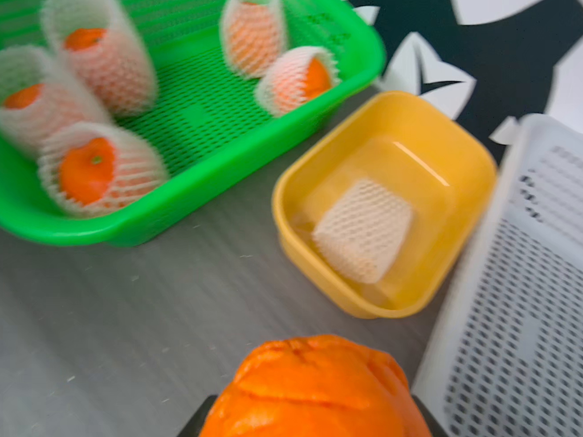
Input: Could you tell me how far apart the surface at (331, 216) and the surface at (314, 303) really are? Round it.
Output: It comes to 8 cm.
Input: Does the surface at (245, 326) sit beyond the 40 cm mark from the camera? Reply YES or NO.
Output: NO
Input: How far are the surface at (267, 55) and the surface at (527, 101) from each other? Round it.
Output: Approximately 32 cm.
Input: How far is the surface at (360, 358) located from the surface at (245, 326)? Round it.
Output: Approximately 22 cm.
